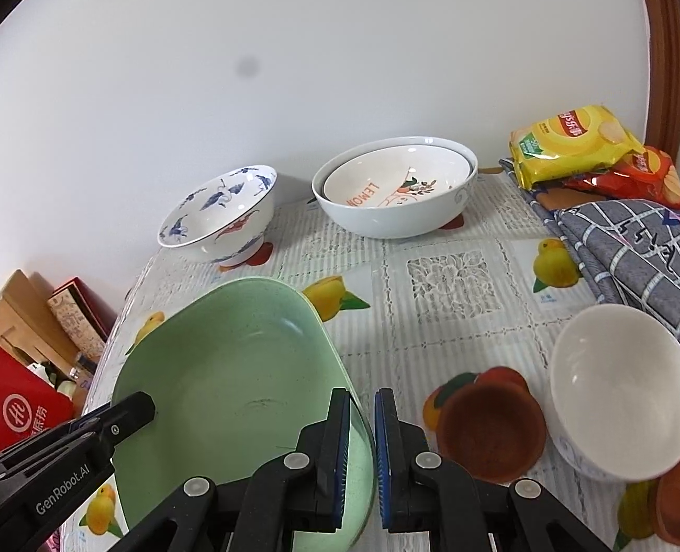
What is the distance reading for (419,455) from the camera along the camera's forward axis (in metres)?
0.073

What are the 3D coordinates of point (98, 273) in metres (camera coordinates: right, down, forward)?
(-0.569, -0.027, 0.606)

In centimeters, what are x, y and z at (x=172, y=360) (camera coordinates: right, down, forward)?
(-9.9, 4.6, 16.6)

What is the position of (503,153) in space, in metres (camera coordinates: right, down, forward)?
(0.256, -0.206, 0.445)

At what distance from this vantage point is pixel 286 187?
502 mm

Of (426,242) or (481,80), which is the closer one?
(426,242)

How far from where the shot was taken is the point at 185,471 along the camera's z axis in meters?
0.139

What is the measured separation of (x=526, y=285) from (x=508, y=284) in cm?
1.9

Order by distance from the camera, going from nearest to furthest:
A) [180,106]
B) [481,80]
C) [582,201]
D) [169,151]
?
[582,201], [481,80], [180,106], [169,151]

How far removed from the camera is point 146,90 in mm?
382

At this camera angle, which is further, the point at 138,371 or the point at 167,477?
the point at 138,371

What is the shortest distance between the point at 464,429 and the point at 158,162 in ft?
1.862

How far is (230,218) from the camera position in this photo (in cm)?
48.4

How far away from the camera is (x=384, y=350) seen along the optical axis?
26.6cm

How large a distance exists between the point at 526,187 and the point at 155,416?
0.450 metres

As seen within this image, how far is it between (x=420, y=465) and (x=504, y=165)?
47.7 centimetres

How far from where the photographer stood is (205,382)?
6.45 inches

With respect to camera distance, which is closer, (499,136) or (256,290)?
(256,290)

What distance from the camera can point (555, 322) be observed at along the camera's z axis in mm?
235

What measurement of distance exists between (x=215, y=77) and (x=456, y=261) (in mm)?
417

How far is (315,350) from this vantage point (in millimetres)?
153

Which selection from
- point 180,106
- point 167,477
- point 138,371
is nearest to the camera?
point 167,477

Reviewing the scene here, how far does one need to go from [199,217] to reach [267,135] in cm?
16.1
